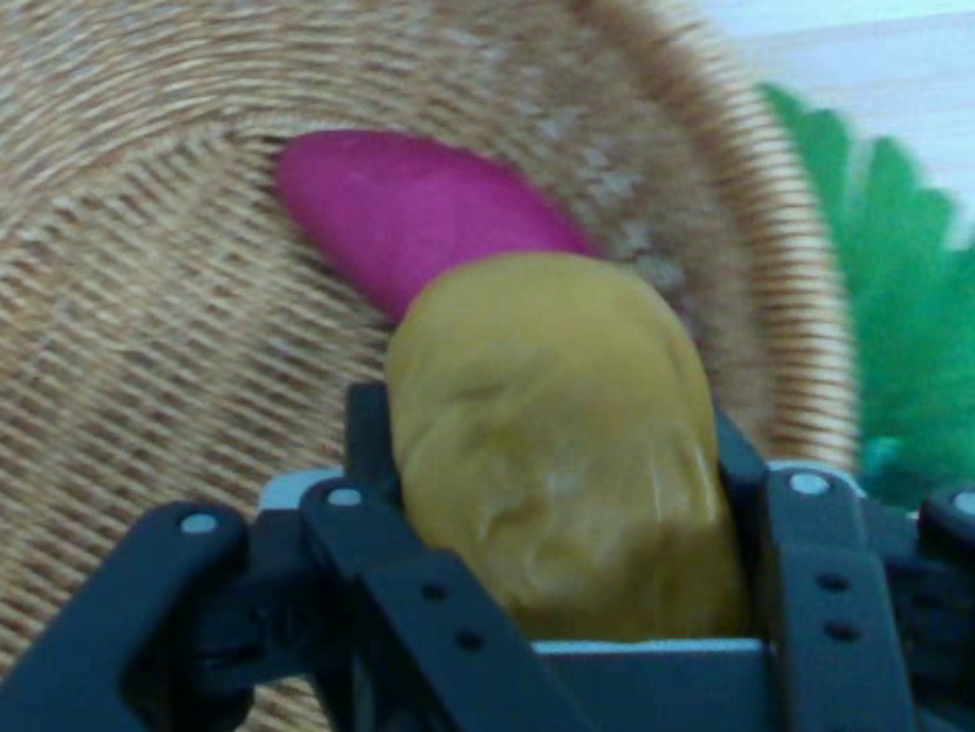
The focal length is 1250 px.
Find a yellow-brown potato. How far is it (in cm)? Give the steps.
Location: (554, 440)
Opposite edges: (402, 483), (713, 427)
Size in pixels = sqrt((713 - 402)^2 + (483 - 427)^2) = 316 px
Physical size: about 3.9 cm
Depth = focal length * physical size / size in pixels = 1250 * 3.9 / 316 = 15.4 cm
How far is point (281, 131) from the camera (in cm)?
33.7
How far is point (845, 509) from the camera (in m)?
0.138
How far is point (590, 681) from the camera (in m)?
0.113
